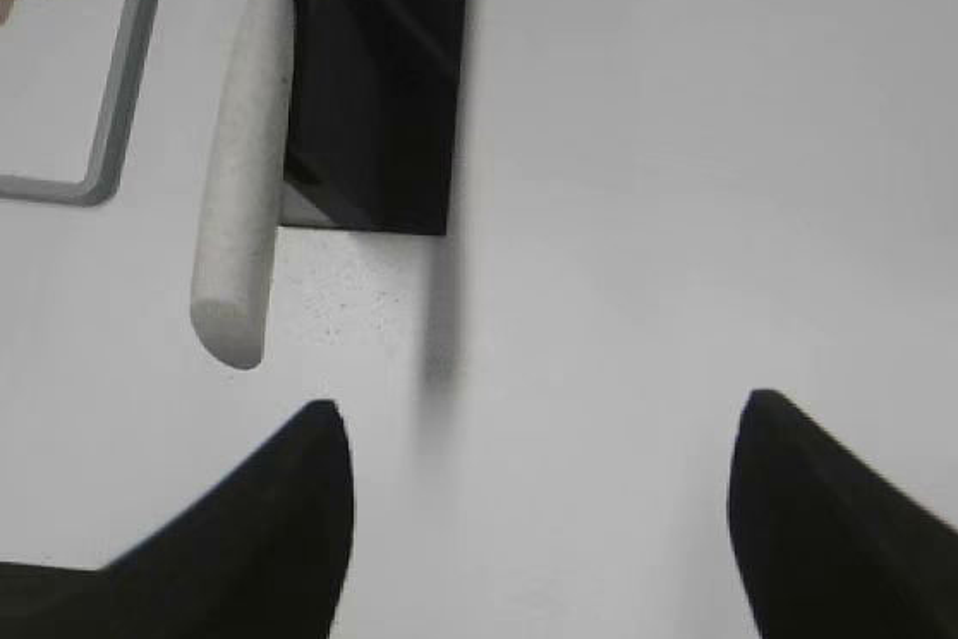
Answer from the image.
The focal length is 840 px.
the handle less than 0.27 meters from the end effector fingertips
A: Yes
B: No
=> A
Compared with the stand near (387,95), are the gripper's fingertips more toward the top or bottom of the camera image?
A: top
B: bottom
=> B
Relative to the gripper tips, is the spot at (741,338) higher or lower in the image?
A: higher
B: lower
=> A
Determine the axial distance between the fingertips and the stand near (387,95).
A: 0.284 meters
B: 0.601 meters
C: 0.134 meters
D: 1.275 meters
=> A
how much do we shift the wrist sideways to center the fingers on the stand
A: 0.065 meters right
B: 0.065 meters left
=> B
